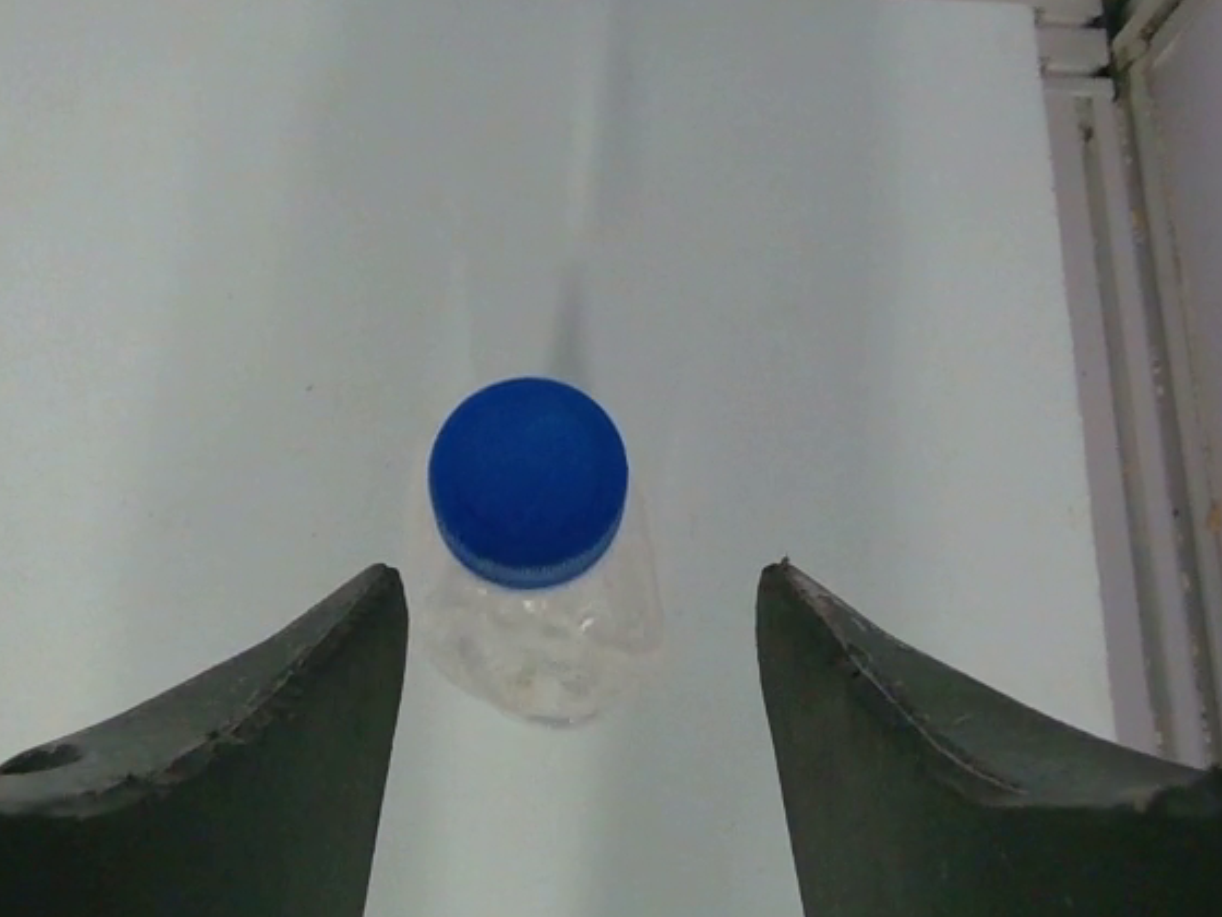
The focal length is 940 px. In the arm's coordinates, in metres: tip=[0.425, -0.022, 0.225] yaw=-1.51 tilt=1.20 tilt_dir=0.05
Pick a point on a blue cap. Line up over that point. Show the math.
Blue cap: at (524, 470)
Spot straight below the gripper: (577, 583)
Gap right in the picture: about -0.008 m
Gap up in the picture: about 0.015 m
Picture right, in the arm's axes = (cos(yaw), sin(yaw)) = (cos(-1.51), sin(-1.51)) = (0.061, -0.998)
Picture up, in the arm's axes = (-sin(yaw), cos(yaw)) = (0.998, 0.061)
Move = gap right * picture right + gap up * picture up = -0.008 * (0.061, -0.998) + 0.015 * (0.998, 0.061) = (0.014, 0.009) m
Goal = tip + move = (0.425, -0.022) + (0.014, 0.009) = (0.439, -0.013) m
Length of the move = sqrt(0.014^2 + 0.009^2) = 0.017 m
Lined up before the move (within 0.02 m)? 0.017 < 0.02, so yes
